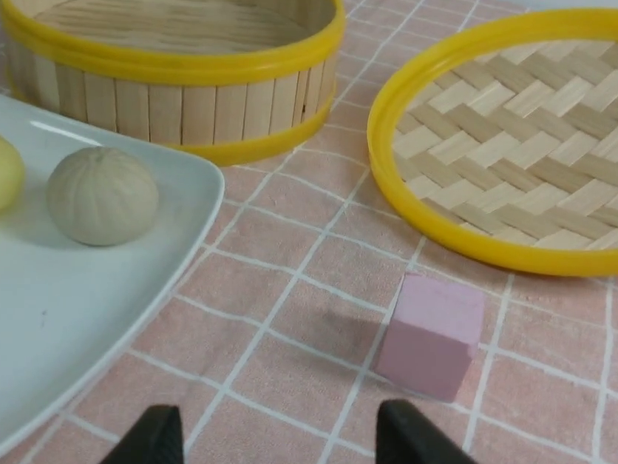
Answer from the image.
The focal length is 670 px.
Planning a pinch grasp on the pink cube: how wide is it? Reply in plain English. Close to 0.035 m.
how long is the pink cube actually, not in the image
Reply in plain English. 0.049 m, roughly.
